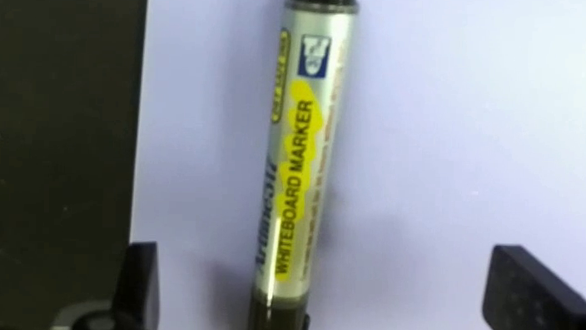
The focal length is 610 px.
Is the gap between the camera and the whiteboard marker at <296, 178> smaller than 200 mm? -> Yes
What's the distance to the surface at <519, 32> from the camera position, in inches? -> Roughly 7.2 in
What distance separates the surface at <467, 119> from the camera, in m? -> Roughly 0.192 m
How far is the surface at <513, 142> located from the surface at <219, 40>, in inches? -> Roughly 3.8 in
